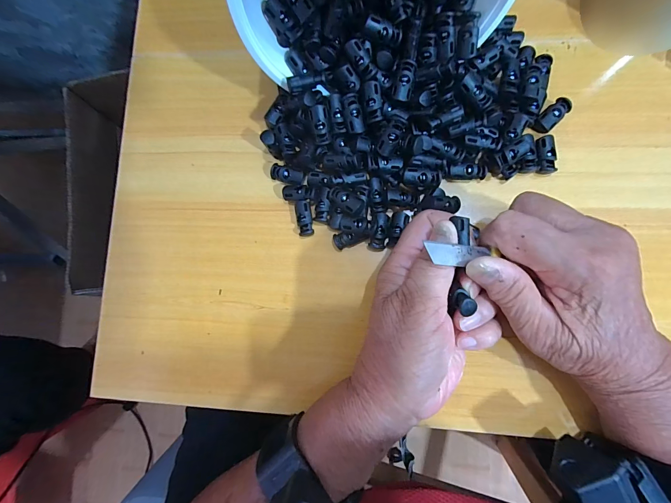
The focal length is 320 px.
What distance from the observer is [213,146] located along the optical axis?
0.275 metres

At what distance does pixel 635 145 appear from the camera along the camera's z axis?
0.238 meters

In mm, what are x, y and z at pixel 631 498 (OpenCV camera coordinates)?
(163, 136, 176)

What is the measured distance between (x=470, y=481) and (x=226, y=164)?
2.512ft

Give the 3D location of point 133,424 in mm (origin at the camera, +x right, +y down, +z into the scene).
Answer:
(-469, 402, 741)

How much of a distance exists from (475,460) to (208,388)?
66.0 cm

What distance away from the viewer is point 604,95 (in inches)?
9.56

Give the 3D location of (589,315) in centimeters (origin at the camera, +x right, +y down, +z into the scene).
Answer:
(12.9, 3.2, 16.2)

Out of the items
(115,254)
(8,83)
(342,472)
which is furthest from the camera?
(8,83)

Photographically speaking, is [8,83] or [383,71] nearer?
[383,71]

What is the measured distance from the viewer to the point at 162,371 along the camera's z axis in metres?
0.257

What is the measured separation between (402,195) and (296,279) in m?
0.104

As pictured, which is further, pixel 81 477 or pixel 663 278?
pixel 81 477

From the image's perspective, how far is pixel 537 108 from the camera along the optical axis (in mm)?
239

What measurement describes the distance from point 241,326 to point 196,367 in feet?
0.158

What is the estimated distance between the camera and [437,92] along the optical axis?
232 mm

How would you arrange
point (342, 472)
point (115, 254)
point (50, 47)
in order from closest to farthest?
1. point (342, 472)
2. point (115, 254)
3. point (50, 47)

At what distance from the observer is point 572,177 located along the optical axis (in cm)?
23.9

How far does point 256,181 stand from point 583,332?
0.787 ft

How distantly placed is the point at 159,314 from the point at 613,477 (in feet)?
1.042

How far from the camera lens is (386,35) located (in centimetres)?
21.5

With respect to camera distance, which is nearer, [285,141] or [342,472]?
[342,472]

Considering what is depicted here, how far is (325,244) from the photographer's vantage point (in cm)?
25.2
